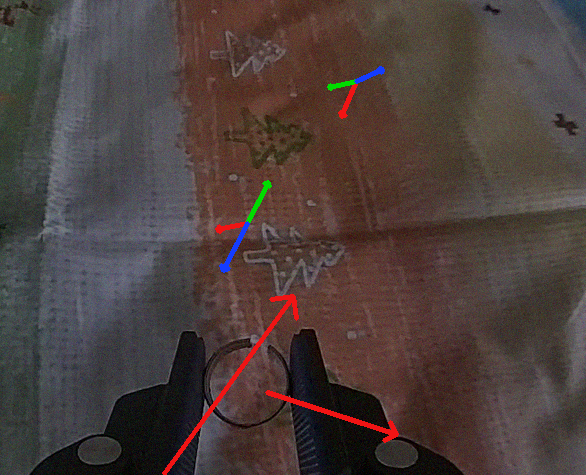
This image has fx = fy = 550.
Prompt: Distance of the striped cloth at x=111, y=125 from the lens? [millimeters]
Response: ~250 mm

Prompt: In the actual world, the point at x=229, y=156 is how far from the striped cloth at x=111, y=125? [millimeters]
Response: ~59 mm

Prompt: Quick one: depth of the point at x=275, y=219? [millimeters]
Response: ~240 mm

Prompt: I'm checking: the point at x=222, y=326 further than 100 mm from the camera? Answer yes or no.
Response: Yes

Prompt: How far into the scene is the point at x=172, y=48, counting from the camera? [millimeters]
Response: ~286 mm

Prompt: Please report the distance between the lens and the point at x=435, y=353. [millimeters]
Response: ~220 mm

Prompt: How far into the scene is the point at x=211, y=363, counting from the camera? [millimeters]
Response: ~197 mm

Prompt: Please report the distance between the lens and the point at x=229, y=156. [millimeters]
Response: ~254 mm

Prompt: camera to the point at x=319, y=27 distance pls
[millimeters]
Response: ~318 mm

